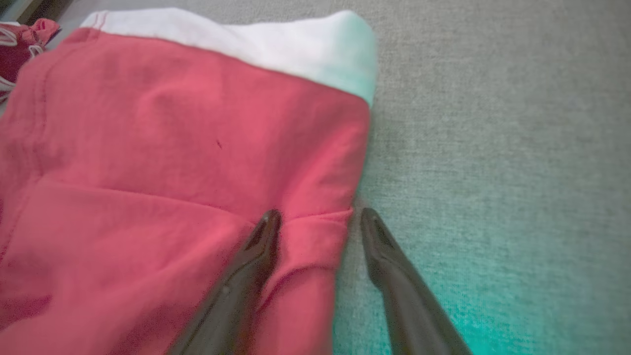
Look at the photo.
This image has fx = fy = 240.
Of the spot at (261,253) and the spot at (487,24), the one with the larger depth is the spot at (487,24).
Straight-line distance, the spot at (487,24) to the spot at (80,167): 7.6 in.
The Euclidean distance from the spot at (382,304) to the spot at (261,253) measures 1.9 in.
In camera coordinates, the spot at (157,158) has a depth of 3.8 in.
